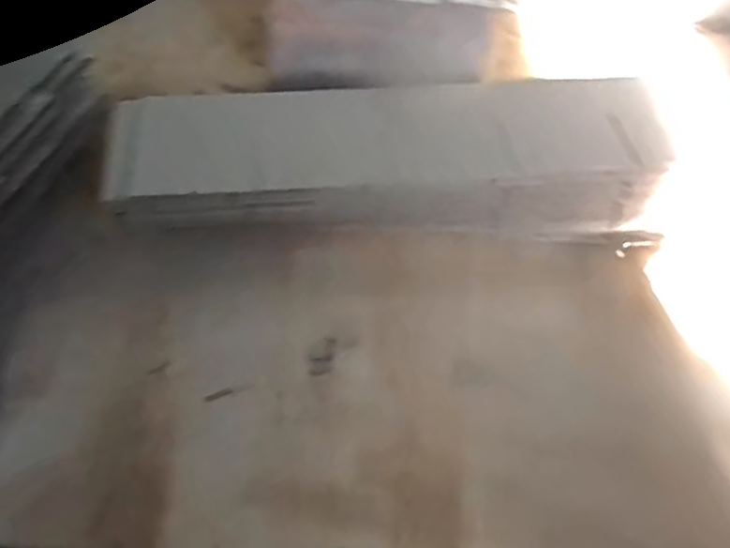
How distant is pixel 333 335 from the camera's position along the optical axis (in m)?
0.563

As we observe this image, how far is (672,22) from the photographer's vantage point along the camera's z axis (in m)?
0.854

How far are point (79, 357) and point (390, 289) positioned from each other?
0.273 m

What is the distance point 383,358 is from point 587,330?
188mm

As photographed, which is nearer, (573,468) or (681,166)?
(573,468)

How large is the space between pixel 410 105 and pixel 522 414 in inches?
11.74

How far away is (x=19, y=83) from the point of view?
57.5 cm

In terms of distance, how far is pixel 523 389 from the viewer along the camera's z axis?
53.3 cm

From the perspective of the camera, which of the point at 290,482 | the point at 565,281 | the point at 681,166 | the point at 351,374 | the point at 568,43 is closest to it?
the point at 290,482

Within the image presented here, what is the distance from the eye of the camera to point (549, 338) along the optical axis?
56.8cm

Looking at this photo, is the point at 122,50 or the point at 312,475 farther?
the point at 122,50

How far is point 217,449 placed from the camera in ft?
1.637

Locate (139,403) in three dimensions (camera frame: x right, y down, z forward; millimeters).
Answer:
(-184, 106, 517)

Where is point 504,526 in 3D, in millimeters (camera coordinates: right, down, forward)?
(105, 189, 476)

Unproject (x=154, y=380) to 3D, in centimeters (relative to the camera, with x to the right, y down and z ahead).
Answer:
(-17.6, 8.9, 52.9)

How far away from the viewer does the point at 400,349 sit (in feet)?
1.824

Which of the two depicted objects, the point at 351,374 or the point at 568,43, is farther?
the point at 568,43

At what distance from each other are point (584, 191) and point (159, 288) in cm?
39.7

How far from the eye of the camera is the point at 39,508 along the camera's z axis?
45.3 cm

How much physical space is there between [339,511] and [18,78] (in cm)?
47.2

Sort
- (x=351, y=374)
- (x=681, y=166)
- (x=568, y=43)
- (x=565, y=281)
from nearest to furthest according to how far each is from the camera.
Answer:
(x=351, y=374) → (x=565, y=281) → (x=681, y=166) → (x=568, y=43)

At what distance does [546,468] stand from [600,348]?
0.128 m

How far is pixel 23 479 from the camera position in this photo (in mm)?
463
